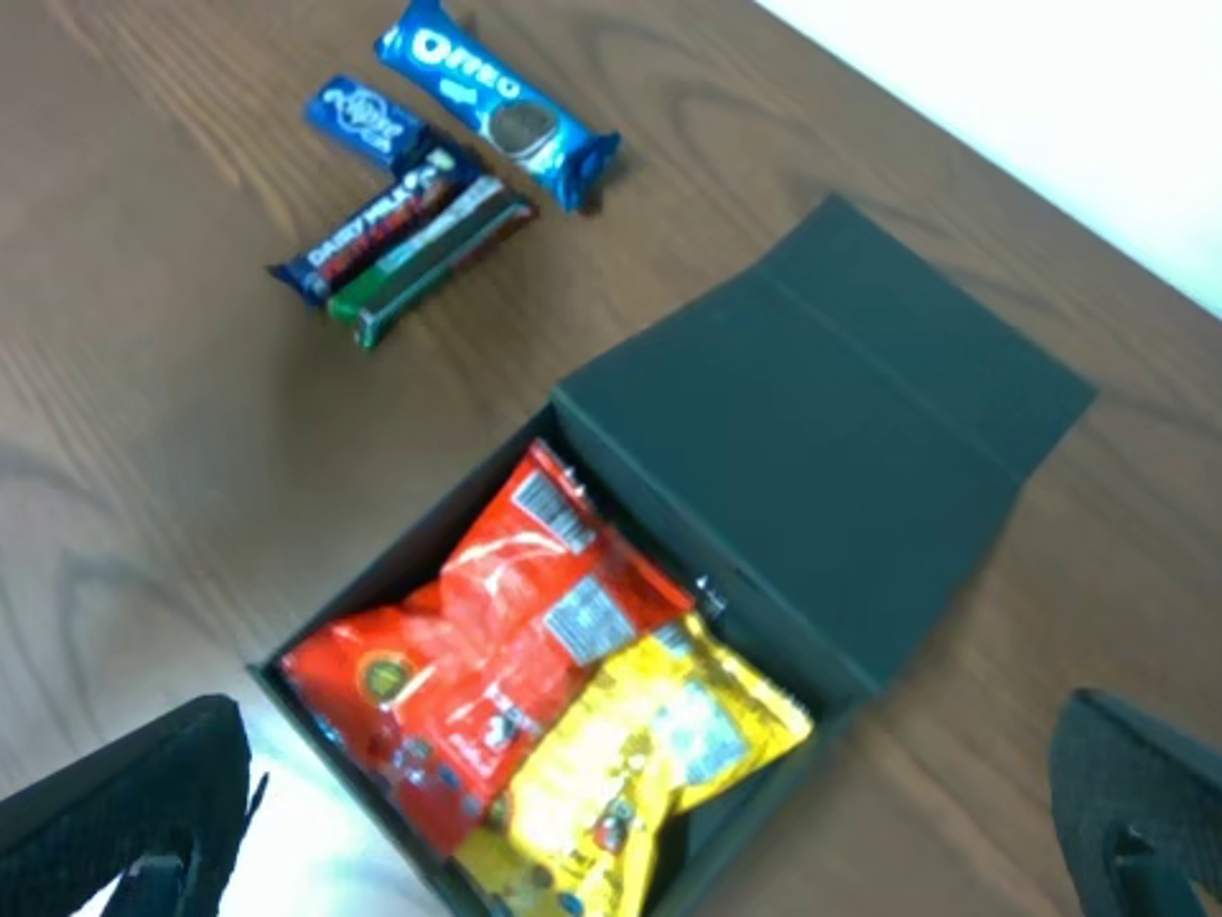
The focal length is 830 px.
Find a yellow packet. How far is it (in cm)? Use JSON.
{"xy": [681, 722], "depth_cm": 37.7}
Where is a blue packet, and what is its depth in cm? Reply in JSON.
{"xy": [352, 113], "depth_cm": 51.8}
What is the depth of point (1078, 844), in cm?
8.9
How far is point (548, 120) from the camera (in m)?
0.490
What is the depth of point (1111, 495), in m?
0.460
